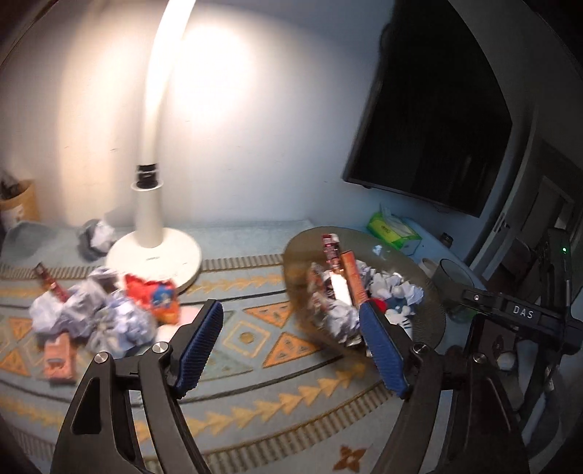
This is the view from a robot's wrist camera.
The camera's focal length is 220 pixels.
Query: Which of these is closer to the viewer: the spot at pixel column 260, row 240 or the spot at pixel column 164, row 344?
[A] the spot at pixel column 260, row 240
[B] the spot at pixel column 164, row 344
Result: [B]
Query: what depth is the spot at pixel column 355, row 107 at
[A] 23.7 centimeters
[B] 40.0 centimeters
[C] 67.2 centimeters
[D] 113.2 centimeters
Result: [B]
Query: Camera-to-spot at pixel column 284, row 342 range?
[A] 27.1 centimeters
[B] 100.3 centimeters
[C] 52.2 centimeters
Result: [A]
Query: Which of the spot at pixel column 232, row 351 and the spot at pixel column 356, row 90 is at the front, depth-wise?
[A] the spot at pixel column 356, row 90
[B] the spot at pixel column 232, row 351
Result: [B]
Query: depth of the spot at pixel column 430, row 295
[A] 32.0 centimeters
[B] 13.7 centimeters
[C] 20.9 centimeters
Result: [A]
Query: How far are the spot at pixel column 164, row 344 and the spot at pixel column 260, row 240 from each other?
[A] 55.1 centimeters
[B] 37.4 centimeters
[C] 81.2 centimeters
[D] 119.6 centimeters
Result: [B]
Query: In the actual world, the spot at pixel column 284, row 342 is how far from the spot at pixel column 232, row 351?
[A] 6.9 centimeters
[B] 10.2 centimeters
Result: [A]
